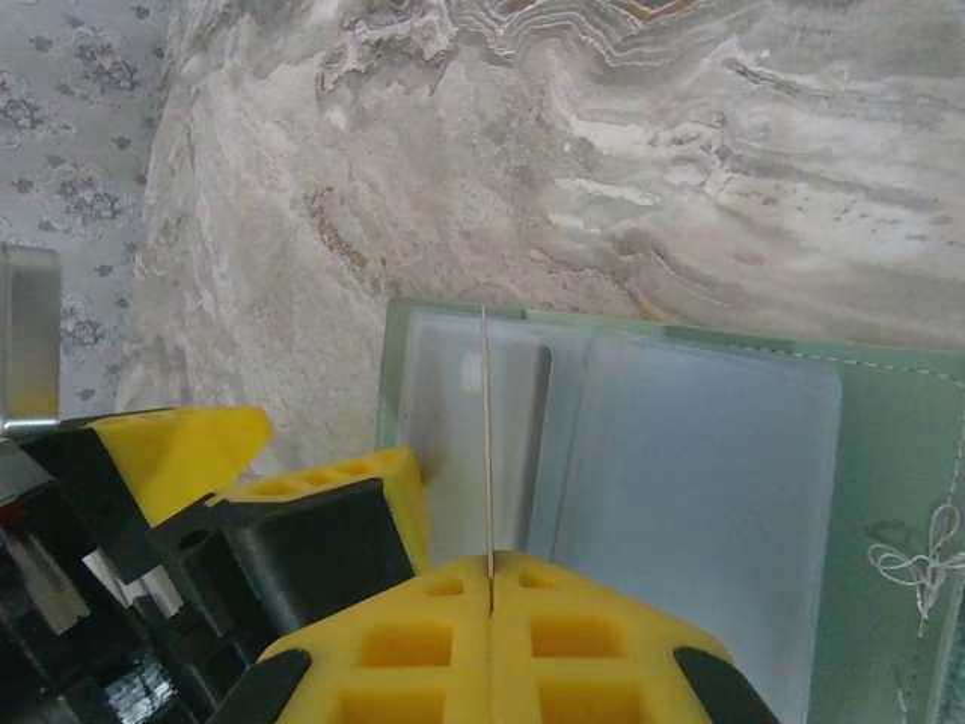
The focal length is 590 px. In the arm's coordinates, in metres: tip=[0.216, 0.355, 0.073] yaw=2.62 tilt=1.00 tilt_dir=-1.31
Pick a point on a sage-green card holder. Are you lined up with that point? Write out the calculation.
Sage-green card holder: at (890, 453)
Spot straight below the gripper: (675, 552)
Offset right in the picture ≈ 0.043 m
Offset up in the picture ≈ 0.019 m
Picture right, in the arm's axes = (cos(yaw), sin(yaw)) = (cos(2.62), sin(2.62)) = (-0.867, 0.498)
Picture up, in the arm's axes = (-sin(yaw), cos(yaw)) = (-0.498, -0.867)
Move = offset right × picture right + offset up × picture up = 0.043 × (-0.867, 0.498) + 0.019 × (-0.498, -0.867) = (-0.047, 0.005) m
Target = tip + move = (0.216, 0.355) + (-0.047, 0.005) = (0.169, 0.360) m
Length of the move = √((-0.047)² + 0.005²) = 0.047 m
Lined up (within 0.02 m)? 0.047 ≥ 0.02, so no
